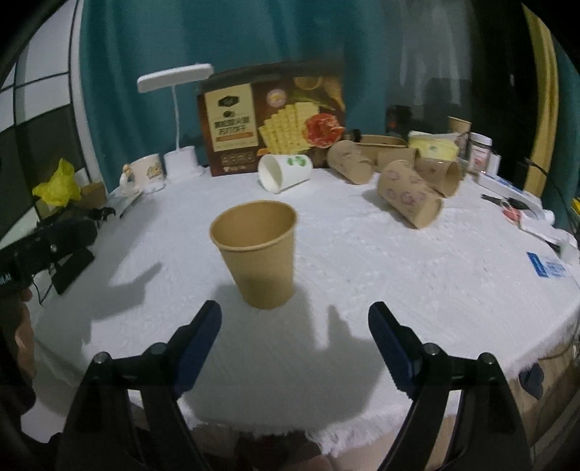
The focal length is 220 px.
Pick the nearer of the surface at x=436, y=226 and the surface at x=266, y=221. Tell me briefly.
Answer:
The surface at x=266, y=221, it seems.
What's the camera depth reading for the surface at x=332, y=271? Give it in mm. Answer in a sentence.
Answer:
Its depth is about 261 millimetres.
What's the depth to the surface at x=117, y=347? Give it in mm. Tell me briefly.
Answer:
About 175 millimetres from the camera.
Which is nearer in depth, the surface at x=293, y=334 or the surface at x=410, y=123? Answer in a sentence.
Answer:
The surface at x=293, y=334 sits closer.
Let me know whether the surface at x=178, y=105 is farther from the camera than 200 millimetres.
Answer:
yes
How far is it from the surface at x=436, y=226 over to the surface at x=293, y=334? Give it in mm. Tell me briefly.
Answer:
Roughly 281 millimetres in a straight line.
